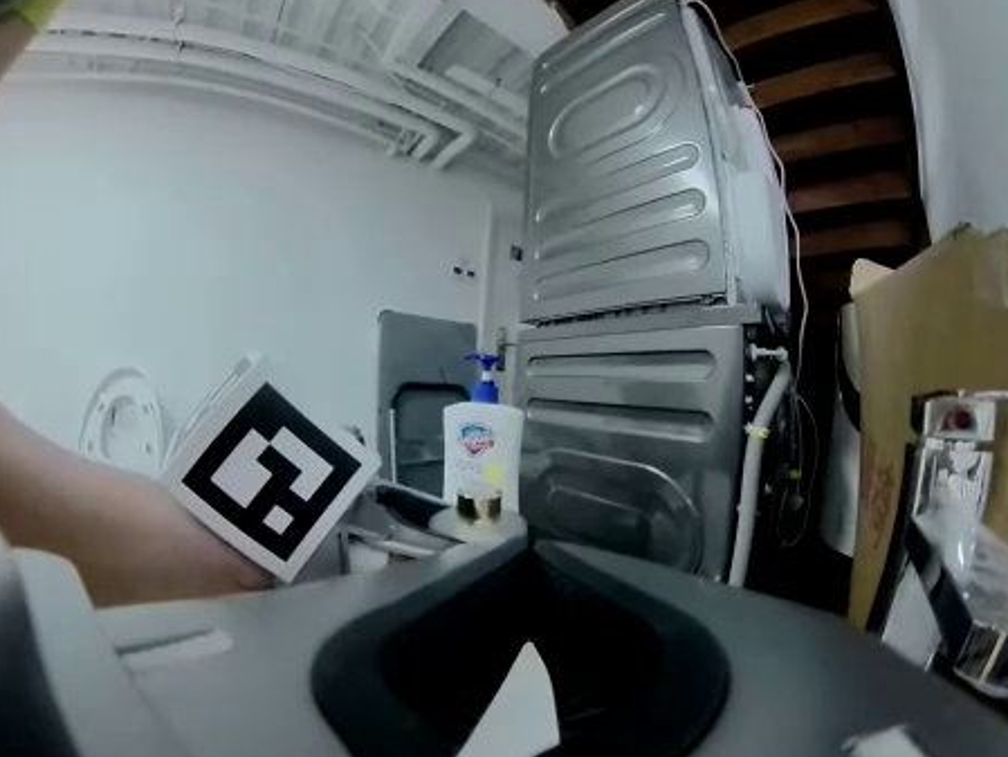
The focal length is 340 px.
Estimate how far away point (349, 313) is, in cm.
177.8
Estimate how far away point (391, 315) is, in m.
1.79
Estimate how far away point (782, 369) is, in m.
0.48
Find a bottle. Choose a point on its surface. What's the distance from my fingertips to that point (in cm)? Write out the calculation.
Where the fingertips would meet: at (511, 537), depth ≈ 10.7 cm
Bottle: at (479, 430), depth ≈ 36.5 cm
Forward = object depth − fingertip depth = 36.5 − 10.7 = 25.8 cm
Right of the fingertips ≈ -5.1 cm
Down from the fingertips ≈ 0.5 cm
Total distance = √(forward² + right² + down²) = √(25.8² + (-5.1)² + 0.5²) = 26.3 cm
